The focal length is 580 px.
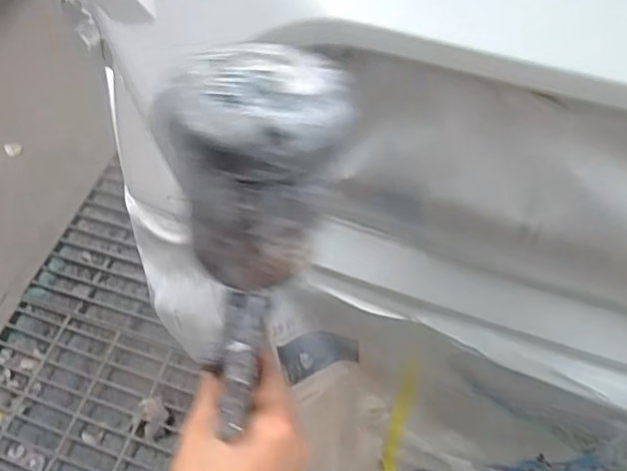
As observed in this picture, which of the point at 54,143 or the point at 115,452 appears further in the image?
the point at 54,143

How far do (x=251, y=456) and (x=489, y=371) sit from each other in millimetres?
252

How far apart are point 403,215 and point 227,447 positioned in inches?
8.34

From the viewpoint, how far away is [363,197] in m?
0.442

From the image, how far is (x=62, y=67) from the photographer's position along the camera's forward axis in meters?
1.495

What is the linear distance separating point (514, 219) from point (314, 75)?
0.170 m

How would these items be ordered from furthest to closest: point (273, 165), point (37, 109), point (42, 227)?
point (37, 109), point (42, 227), point (273, 165)

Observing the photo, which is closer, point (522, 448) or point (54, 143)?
point (522, 448)

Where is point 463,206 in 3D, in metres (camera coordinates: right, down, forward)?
(0.103, -0.020, 0.397)

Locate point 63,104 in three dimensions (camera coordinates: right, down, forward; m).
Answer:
(-0.637, -0.334, 1.470)

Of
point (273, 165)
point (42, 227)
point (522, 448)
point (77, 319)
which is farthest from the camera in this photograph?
point (42, 227)

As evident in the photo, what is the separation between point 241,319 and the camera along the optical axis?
389 millimetres

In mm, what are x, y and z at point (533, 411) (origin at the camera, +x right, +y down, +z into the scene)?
(205, 164, 538)

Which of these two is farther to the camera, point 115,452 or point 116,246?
point 116,246

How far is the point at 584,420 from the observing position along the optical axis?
1.682ft

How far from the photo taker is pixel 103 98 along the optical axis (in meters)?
1.446

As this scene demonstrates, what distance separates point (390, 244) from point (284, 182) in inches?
8.63

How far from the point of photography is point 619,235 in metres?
0.355

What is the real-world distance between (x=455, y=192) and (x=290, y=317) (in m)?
0.259

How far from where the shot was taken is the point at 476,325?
48.9 centimetres

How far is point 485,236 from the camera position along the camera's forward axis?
420 millimetres

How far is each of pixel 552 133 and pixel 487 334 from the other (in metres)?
0.212

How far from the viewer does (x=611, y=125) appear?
1.044ft
